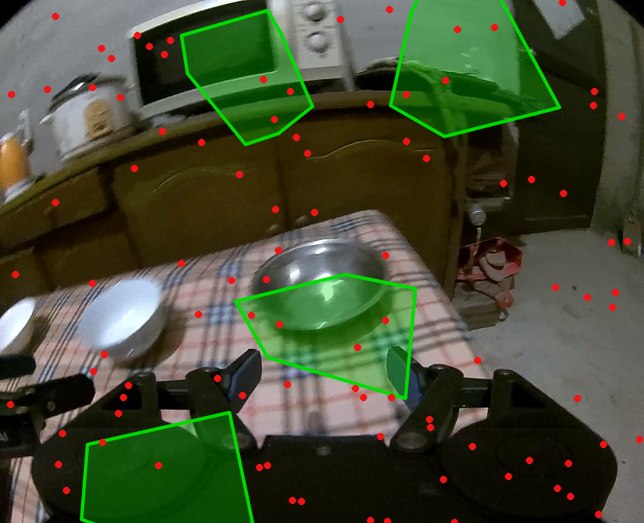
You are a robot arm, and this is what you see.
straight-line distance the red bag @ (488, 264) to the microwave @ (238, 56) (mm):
937
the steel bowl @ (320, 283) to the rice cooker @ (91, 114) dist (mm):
805
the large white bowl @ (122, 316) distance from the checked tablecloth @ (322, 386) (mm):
294
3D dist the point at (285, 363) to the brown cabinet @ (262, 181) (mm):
393
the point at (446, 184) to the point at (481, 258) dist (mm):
418
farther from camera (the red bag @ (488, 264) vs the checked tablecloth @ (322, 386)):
red bag
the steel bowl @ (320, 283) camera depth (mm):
403
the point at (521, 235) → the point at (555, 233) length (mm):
288
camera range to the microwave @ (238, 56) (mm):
477
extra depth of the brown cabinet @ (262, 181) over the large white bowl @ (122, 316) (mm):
216
